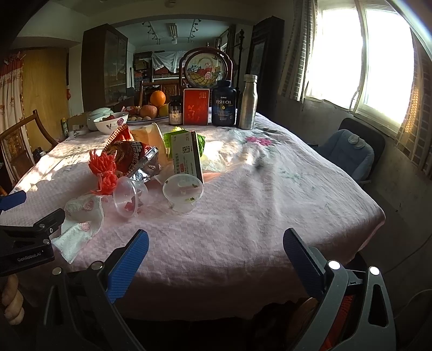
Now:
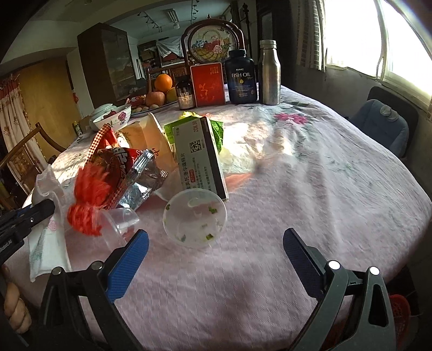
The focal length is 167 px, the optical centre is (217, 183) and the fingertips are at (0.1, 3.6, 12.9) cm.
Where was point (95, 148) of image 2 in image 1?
[112, 140]
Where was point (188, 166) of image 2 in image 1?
[179, 161]
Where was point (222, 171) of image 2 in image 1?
[201, 167]
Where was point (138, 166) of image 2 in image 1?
[148, 155]
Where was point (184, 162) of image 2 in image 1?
[177, 159]
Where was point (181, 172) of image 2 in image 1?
[174, 165]
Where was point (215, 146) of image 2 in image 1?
[199, 152]
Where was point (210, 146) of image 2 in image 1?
[195, 151]
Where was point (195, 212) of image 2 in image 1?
[181, 190]
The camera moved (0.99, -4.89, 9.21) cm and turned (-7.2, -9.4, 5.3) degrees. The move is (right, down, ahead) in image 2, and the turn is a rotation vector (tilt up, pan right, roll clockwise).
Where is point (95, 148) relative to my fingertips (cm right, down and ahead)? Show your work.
In image 1: (112, 140)
Lens distortion: too large to triangulate
Depth ≈ 17.7 cm
Right of the camera ≈ -16.4 cm
Down from the camera ≈ -4.7 cm
From the fingertips = (right, down, depth) - fingertips = (-16.4, -4.7, 17.7) - (0.1, 3.6, 12.9) = (-16.5, -8.3, 4.8) cm
Is that point where the fingertips would close? no
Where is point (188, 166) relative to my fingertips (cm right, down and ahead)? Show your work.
In image 1: (179, 161)
Lens distortion: small
With the camera's turn undone = (179, 161) rotated by (7.2, 9.4, -5.3) degrees = (204, 142)
Parallax in y = 142 - 166 = -24 px
Pixels from centre = 142 - 183 = -41 px
Depth = (focal length × move down - pixels from centre × move ahead) / parallax = (167 × (-4.89) - (-41) × 9.21) / (-24) = (-816.63 - (-377.61)) / (-24) = -439.02 / (-24) = 18.3 cm
Right of the camera = (x - centre x) × depth / focal length = (188 - 217) × 18.3 / 167 = -3.2 cm
Down from the camera = (y - centre y) × depth / focal length = (166 - 183) × 18.3 / 167 = -1.9 cm
From the fingertips = (right, down, depth) - fingertips = (-3.2, -1.9, 18.3) - (0.1, 3.6, 12.9) = (-3.3, -5.5, 5.4) cm
Is that point where the fingertips would close? no
